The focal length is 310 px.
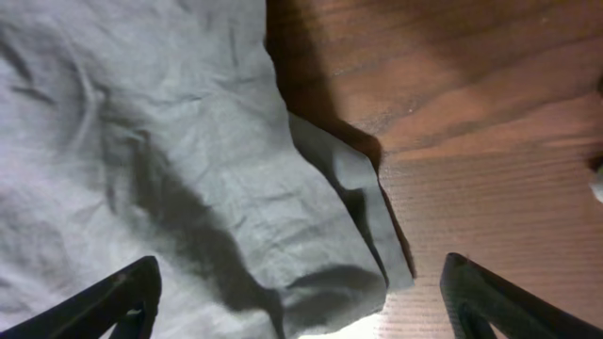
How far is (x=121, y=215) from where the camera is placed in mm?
226

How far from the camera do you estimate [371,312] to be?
0.649 feet

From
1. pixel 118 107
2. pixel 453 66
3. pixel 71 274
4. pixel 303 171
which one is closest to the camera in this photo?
pixel 453 66

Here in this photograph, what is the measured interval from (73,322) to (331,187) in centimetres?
14.3

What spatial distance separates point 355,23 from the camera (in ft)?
0.54

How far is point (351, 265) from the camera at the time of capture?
195 millimetres

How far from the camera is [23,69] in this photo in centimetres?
22.2

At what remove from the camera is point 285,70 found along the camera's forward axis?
178mm

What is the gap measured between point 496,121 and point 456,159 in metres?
0.03

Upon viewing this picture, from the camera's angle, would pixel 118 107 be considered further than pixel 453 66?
Yes

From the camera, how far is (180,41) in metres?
0.19

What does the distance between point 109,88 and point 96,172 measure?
0.208 feet

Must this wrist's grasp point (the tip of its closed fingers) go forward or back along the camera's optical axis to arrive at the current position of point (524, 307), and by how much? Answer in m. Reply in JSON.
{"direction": "back", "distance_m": 0.029}

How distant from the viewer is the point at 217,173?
0.669 ft

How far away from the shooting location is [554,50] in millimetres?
144

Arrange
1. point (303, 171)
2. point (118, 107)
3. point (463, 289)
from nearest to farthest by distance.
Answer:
point (463, 289)
point (303, 171)
point (118, 107)

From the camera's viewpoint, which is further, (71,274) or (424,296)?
(71,274)

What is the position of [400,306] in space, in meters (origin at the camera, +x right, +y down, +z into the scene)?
(0.066, 0.089, 0.196)

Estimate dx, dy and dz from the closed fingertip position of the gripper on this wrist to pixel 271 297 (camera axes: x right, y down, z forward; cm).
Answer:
(-1.9, 5.5, 11.8)

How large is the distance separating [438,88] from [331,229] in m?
0.10

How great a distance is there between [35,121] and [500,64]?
12.18 inches

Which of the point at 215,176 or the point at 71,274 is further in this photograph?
the point at 71,274

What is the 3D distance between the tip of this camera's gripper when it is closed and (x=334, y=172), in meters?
0.10

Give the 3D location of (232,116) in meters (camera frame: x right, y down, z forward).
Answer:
(-0.042, -0.032, 0.191)

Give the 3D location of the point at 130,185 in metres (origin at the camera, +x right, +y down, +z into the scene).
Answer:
(-0.122, 0.013, 0.221)

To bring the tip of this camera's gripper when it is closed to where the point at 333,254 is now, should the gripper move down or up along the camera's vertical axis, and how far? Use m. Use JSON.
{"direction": "down", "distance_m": 0.021}

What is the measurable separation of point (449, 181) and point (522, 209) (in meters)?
0.04
